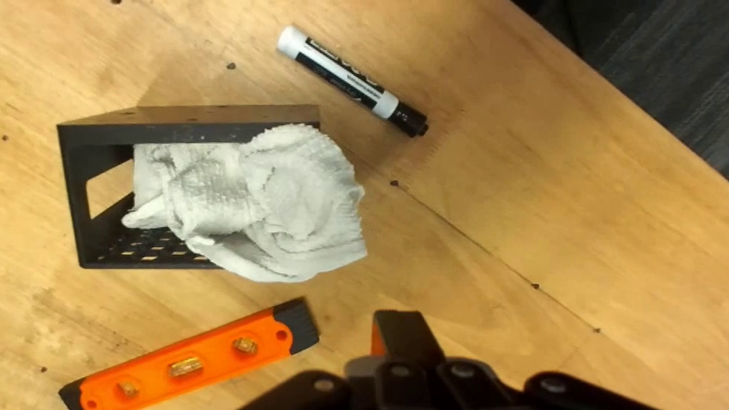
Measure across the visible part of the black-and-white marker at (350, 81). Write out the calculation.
Physical size ≈ 11.9 cm
Edge pixels: (280, 34), (425, 131)
Size in the image = sqrt((425 - 280)^2 + (131 - 34)^2) = 174 px
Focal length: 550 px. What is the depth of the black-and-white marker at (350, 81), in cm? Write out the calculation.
Depth = focal length * physical size / size in the image = 550 * 11.9 / 174 = 37.6 cm
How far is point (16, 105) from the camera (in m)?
0.40
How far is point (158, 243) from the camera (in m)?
0.34
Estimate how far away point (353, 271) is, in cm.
44.2
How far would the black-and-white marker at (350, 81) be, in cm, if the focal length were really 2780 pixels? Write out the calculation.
Depth = focal length * physical size / size in the image = 2780 * 11.9 / 174 = 190.1 cm
